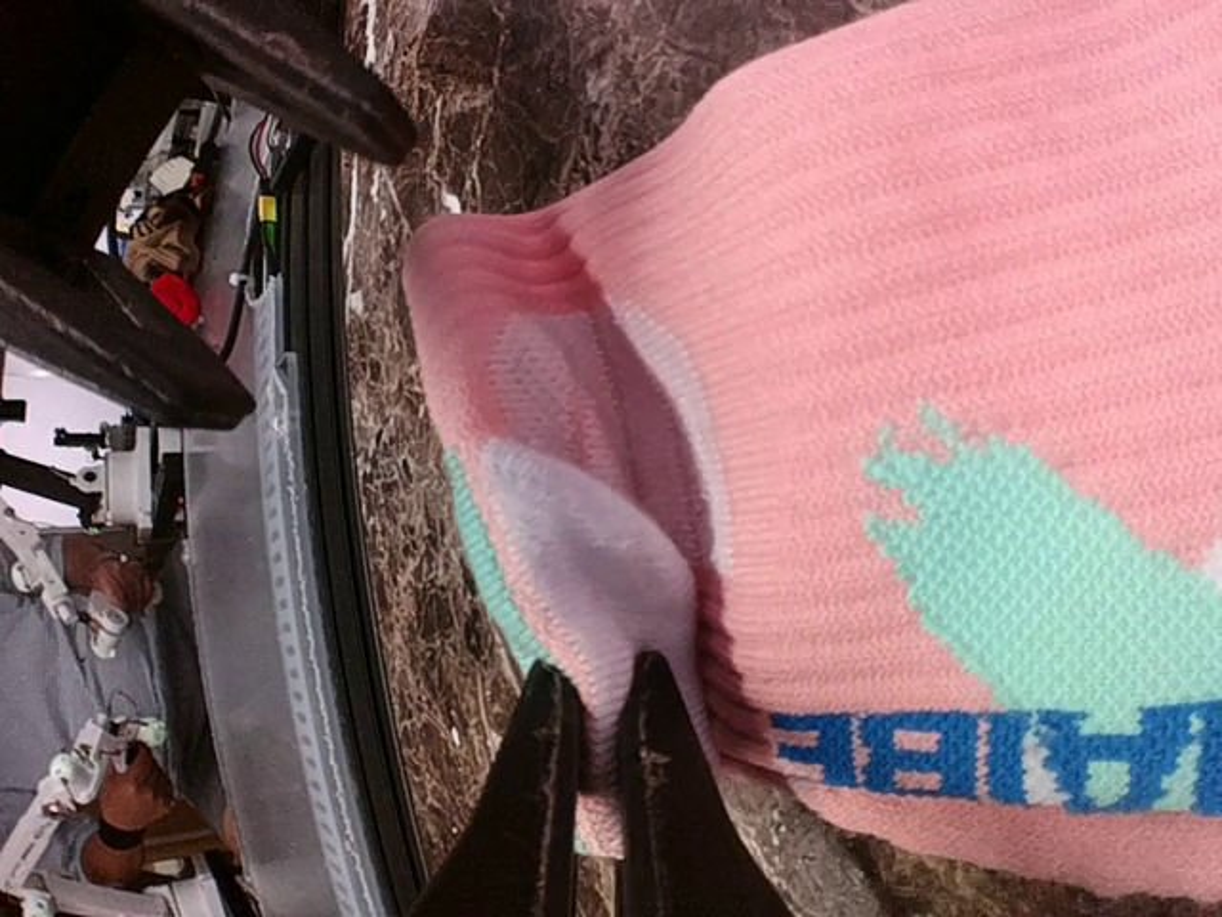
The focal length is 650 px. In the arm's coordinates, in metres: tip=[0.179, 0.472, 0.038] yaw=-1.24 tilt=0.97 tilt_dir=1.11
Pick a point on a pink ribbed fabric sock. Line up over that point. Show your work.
Pink ribbed fabric sock: pixel (829, 409)
Spot straight below the gripper: (676, 668)
Error right in the image ≈ 0.025 m
Error up in the image ≈ 0.036 m
Image right, in the arm's axes = (cos(yaw), sin(yaw)) = (cos(-1.24), sin(-1.24)) = (0.325, -0.946)
Image up, in the arm's axes = (-sin(yaw), cos(yaw)) = (0.946, 0.325)
Move = error right × image right + error up × image up = 0.025 × (0.325, -0.946) + 0.036 × (0.946, 0.325) = (0.042, -0.012) m
Goal = tip + move = (0.179, 0.472) + (0.042, -0.012) = (0.221, 0.460) m
Length of the move = √(0.042² + (-0.012)²) = 0.044 m
Lined up before moving (within 0.02 m)? 0.044 ≥ 0.02, so no
